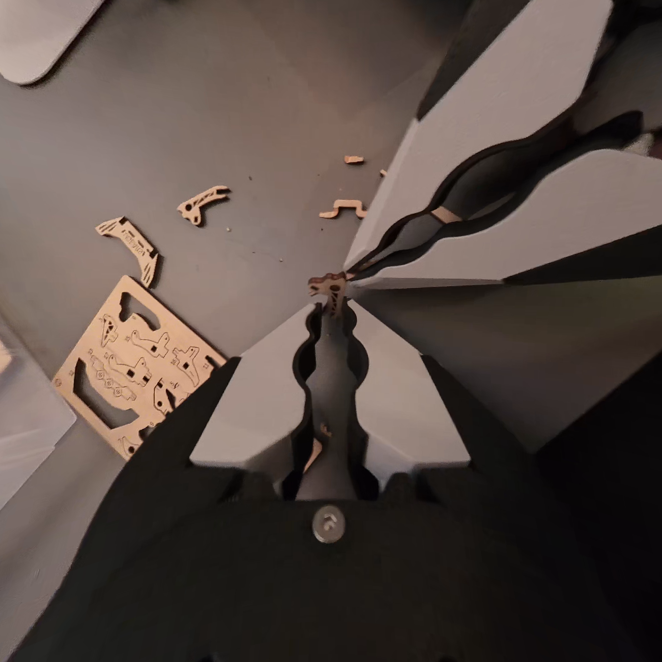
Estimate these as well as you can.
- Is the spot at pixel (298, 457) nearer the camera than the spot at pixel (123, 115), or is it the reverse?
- The spot at pixel (298, 457).
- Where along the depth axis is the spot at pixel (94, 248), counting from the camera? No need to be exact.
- 7 inches.
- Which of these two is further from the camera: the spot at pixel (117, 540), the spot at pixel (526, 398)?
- The spot at pixel (526, 398).
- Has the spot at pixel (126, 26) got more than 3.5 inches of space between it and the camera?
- Yes.
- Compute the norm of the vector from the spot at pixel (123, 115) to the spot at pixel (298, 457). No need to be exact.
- 10 inches.
